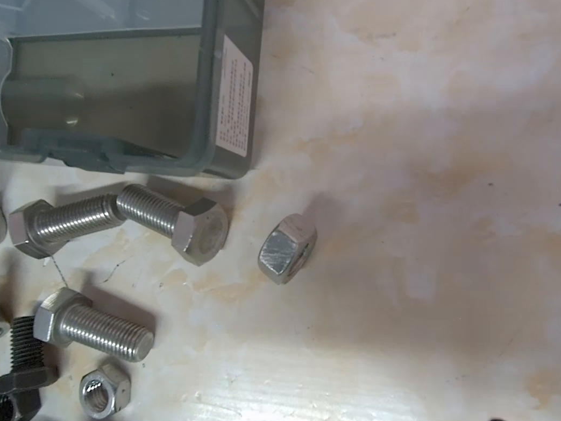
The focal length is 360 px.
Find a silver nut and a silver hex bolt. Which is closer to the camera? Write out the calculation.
Silver nut: pixel (286, 250), depth ≈ 14.2 cm
Silver hex bolt: pixel (67, 320), depth ≈ 17.1 cm
Compare the depths: 14.2 < 17.1
Answer: silver nut
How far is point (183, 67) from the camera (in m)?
0.17
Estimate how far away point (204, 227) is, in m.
0.15
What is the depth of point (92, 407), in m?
0.18
